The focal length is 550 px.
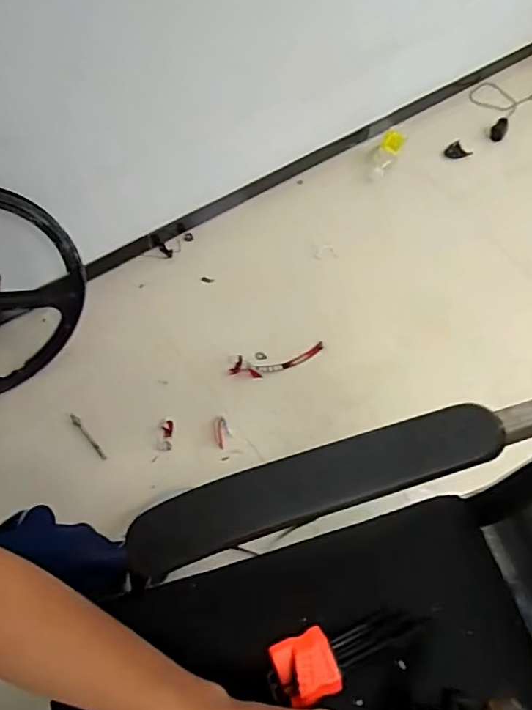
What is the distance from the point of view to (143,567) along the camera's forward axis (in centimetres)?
37.5

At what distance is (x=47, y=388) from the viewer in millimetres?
1058

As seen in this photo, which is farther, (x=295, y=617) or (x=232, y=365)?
(x=232, y=365)

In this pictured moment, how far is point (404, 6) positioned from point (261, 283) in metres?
0.652

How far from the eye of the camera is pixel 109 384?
1.098 meters

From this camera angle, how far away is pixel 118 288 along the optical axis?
1.195 metres

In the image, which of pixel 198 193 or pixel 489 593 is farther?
pixel 198 193

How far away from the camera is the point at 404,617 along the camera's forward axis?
0.518 metres

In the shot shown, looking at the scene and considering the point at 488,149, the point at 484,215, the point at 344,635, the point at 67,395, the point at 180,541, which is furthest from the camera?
the point at 488,149

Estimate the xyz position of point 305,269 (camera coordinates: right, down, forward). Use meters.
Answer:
(0.088, -0.193, 1.250)

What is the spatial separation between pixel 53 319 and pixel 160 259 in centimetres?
26.3

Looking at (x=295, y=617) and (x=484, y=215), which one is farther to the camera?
(x=484, y=215)

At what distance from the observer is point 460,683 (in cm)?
51.2

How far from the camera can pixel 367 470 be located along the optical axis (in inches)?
15.09

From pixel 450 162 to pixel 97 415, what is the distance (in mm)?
1063

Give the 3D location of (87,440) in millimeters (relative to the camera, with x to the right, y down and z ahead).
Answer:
(-333, 160, 1037)

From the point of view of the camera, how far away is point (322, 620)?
0.511m

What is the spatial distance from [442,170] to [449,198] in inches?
4.70

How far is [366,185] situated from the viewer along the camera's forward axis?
4.464 ft

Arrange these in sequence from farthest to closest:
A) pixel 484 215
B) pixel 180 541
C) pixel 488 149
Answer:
pixel 488 149
pixel 484 215
pixel 180 541

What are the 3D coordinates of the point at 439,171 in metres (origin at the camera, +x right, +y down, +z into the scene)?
(0.435, -0.460, 1.392)

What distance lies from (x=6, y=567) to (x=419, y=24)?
1.336 m

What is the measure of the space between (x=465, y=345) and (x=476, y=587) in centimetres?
66.6
